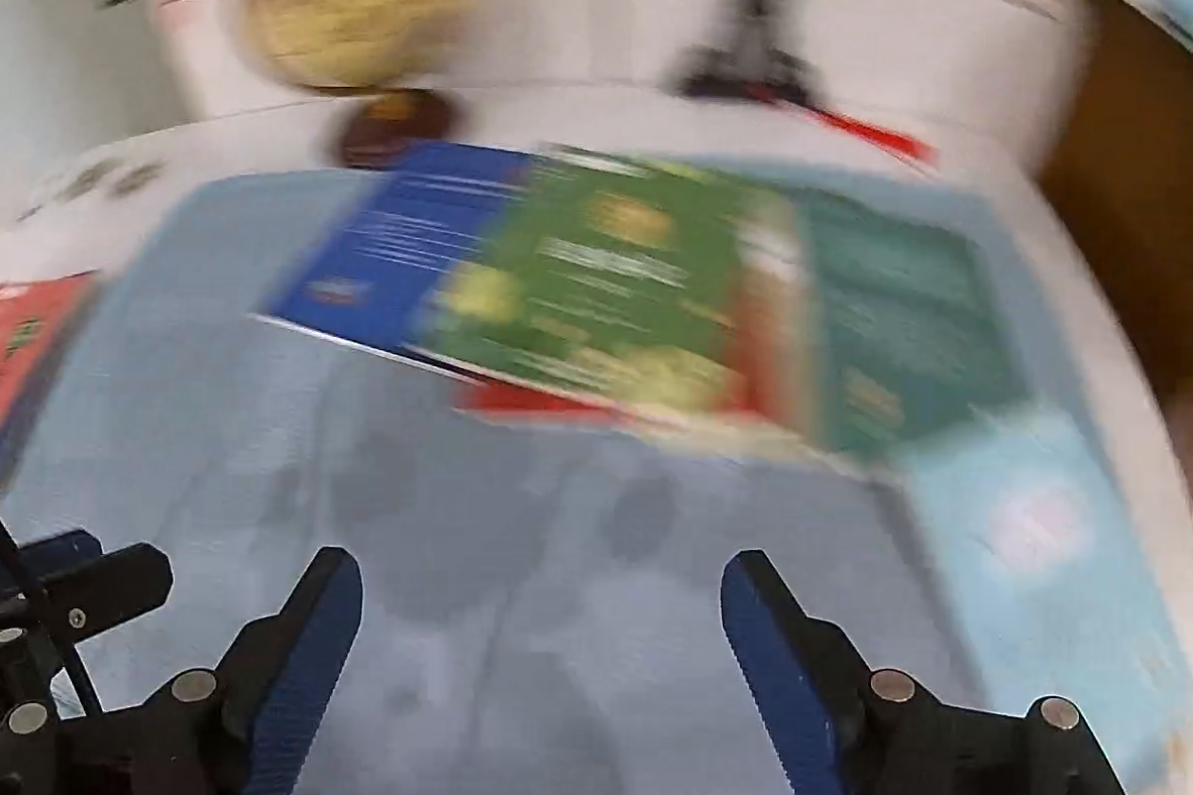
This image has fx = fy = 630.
Operator: Would a robot be mistaken if it reported that the green book near <600, 287> appears left of the blue book near <364, 291> in the camera image?
Robot: yes
Operator: To set a cup at the far right of the pair in the image, next to which object should it go, the blue book near <364, 291> or the green book near <600, 287>?
Robot: the green book
